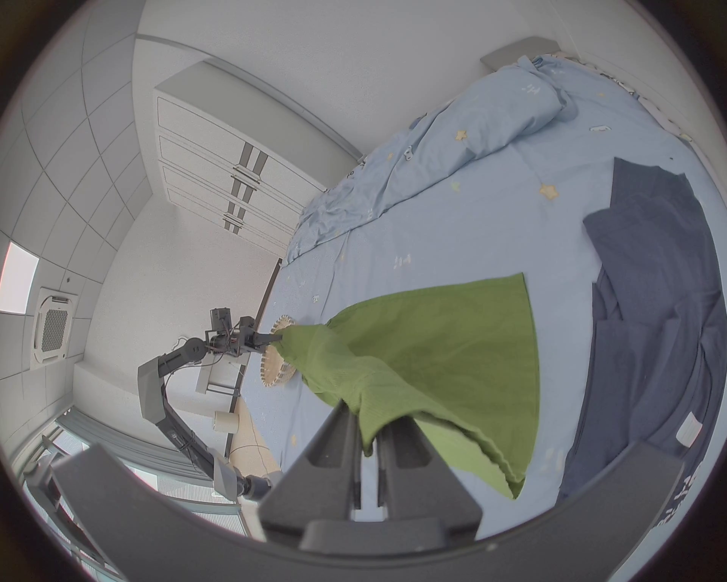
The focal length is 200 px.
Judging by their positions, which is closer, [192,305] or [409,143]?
[409,143]

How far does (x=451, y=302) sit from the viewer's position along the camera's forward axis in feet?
1.037

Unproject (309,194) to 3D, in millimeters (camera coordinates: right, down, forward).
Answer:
(-403, -724, 1360)

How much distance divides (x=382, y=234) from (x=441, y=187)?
0.211 meters

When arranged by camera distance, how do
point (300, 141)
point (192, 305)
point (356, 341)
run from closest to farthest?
point (356, 341) < point (300, 141) < point (192, 305)

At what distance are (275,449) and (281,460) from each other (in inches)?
2.76

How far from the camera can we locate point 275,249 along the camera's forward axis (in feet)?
7.635

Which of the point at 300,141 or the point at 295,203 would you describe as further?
the point at 295,203

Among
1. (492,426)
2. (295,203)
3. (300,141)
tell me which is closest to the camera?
(492,426)

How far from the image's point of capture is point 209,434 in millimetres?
2381

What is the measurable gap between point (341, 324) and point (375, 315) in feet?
0.389

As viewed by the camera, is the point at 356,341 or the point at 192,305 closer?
the point at 356,341

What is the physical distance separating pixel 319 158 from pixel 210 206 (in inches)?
53.49

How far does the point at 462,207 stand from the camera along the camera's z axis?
1.230ft

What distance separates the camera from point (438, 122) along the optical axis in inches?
17.71

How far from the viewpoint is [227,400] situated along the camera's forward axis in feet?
8.909

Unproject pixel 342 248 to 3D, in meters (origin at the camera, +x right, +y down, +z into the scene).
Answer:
(-0.076, -0.163, 0.735)

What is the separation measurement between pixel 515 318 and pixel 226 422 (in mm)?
3775

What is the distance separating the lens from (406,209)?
525 mm

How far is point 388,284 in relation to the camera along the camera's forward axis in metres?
0.459

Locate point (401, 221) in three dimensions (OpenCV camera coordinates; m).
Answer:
(0.107, -0.193, 0.521)

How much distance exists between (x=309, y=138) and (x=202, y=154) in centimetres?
84.5

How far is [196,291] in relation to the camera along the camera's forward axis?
7.443 feet
